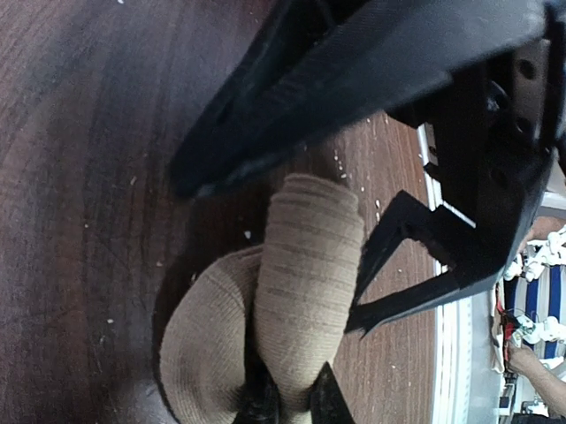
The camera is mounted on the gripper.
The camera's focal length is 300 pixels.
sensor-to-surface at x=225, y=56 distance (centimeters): 11.7
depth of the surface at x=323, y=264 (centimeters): 8.2
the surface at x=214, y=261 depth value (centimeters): 9.8
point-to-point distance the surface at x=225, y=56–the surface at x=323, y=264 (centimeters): 10.0
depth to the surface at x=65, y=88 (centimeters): 6.8
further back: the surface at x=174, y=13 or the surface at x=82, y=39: surface at x=174, y=13
